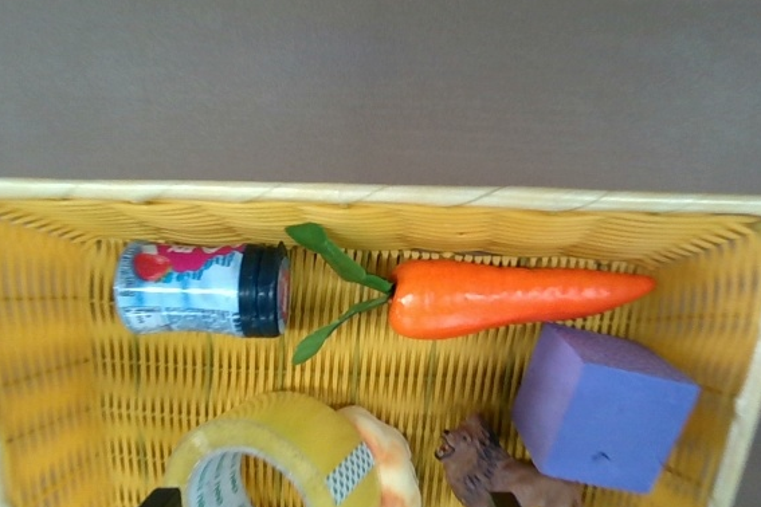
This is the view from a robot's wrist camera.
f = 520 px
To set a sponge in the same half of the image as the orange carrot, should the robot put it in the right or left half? Right.
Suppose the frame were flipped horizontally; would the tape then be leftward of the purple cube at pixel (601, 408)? No.
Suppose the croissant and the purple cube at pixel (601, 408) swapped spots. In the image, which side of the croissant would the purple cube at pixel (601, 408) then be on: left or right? Left.
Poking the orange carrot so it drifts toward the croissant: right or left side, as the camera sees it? Right.
